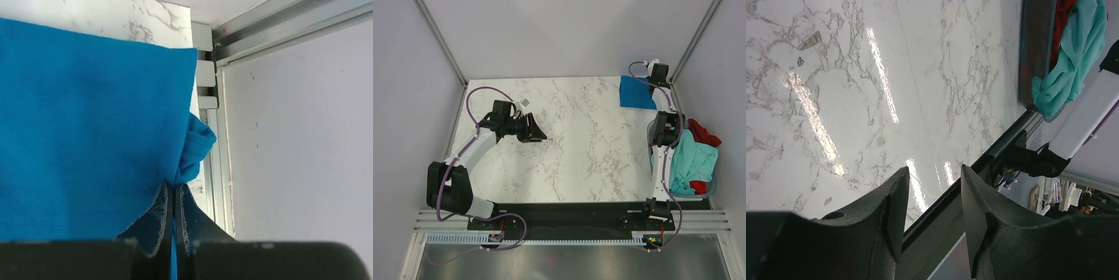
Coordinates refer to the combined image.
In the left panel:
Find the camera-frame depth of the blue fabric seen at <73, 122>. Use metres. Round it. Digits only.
0.14
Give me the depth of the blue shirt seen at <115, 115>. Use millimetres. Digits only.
147
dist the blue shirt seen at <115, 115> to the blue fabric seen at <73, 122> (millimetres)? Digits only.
22
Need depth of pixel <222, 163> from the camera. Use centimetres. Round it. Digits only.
25
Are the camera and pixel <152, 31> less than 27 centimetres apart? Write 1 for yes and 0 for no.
1
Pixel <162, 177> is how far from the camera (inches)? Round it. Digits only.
6
